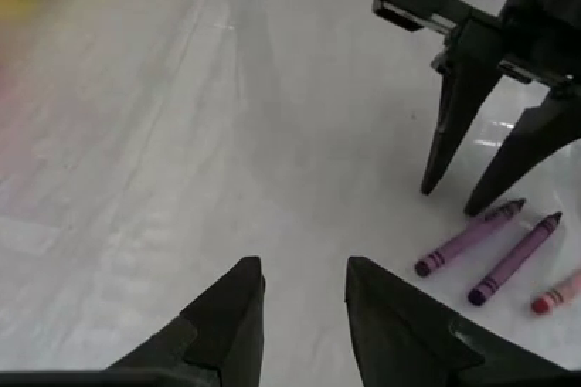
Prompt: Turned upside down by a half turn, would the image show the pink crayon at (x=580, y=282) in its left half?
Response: yes

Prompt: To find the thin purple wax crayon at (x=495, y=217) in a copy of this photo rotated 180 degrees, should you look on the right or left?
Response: left

